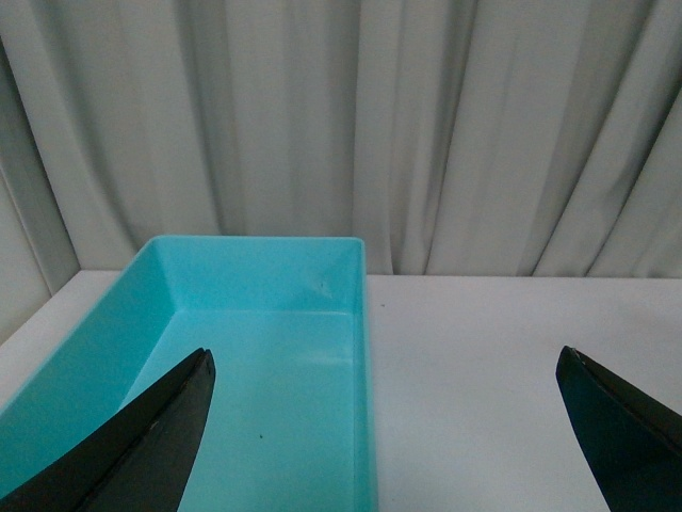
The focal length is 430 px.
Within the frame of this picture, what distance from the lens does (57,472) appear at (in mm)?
63

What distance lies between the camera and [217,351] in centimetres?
47.0

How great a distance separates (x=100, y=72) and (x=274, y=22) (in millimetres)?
206

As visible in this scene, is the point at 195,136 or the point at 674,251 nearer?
the point at 195,136

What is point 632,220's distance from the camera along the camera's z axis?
1.800ft

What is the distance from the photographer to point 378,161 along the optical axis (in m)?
0.49

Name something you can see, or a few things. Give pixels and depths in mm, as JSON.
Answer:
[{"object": "teal bin", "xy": [107, 332], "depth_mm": 395}]

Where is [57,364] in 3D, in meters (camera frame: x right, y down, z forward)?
(-0.222, 0.080, 0.330)

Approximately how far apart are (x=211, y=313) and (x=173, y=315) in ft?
0.15

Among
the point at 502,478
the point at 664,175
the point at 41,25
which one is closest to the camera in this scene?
the point at 502,478

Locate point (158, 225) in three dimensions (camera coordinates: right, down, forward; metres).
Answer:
(-0.246, -0.049, 0.571)

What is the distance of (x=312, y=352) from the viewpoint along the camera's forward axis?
1.535 ft

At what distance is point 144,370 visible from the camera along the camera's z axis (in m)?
0.45

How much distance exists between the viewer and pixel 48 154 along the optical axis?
1.678ft

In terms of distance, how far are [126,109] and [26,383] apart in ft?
1.06

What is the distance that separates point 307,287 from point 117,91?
0.31 metres

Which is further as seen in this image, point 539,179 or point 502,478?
point 539,179

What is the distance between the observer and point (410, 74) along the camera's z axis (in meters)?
0.45
